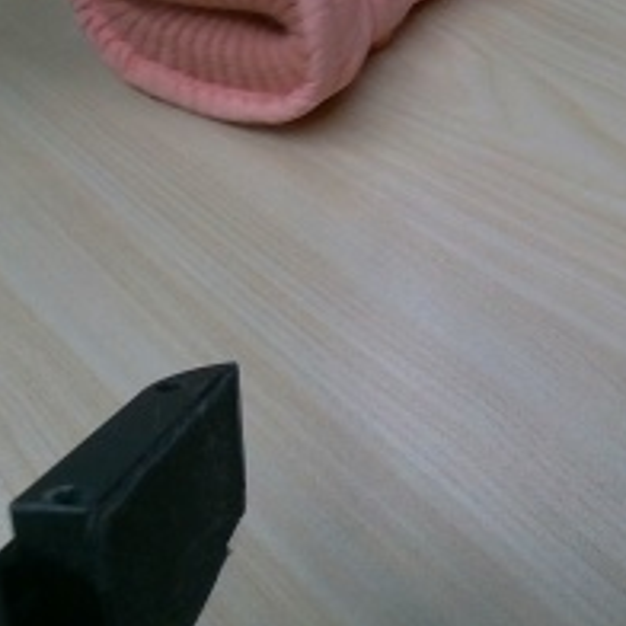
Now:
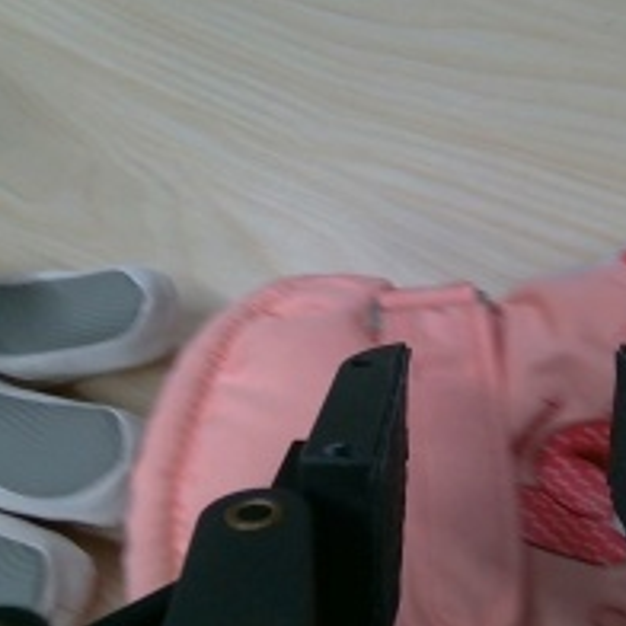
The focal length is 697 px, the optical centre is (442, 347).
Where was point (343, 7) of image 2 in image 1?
out of view
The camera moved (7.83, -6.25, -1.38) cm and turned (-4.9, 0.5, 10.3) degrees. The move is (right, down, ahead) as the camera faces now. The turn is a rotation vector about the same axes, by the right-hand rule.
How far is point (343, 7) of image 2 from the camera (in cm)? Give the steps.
In image 1: out of view, so can't triangulate
Depth by eye: about 26.3 cm
